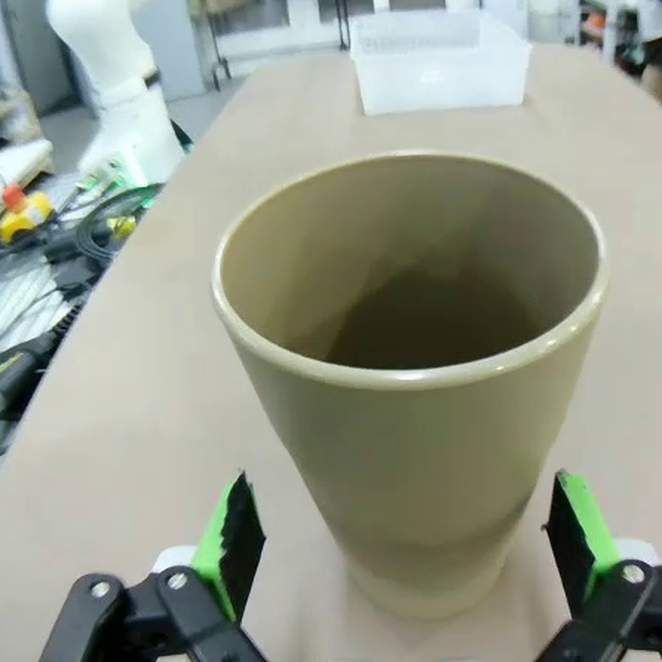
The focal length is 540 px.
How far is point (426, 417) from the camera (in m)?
0.086
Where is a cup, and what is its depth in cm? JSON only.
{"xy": [411, 397], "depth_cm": 8.2}
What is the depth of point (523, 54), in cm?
54.5
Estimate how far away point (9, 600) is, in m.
0.196
